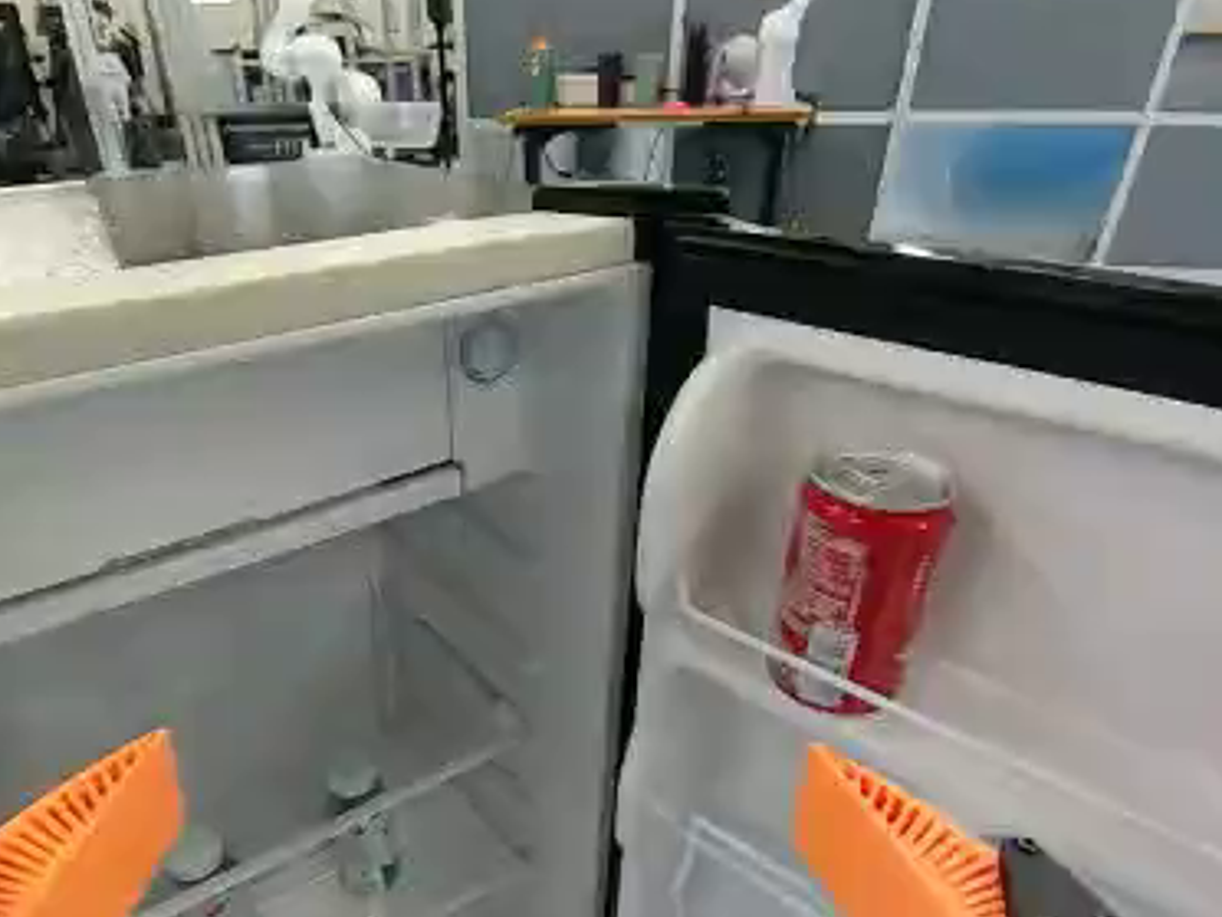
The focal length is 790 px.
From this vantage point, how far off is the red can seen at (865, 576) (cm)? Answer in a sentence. The red can seen at (865, 576) has a depth from the camera of 29.8 cm.
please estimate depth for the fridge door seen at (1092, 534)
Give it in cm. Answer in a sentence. The camera sees the fridge door seen at (1092, 534) at a depth of 28.6 cm.
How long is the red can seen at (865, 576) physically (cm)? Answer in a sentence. Judging from the image, the red can seen at (865, 576) is about 10.7 cm long.
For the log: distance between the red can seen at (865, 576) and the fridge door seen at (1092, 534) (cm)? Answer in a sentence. Taking depth into account, the red can seen at (865, 576) and the fridge door seen at (1092, 534) are 8.1 cm apart.
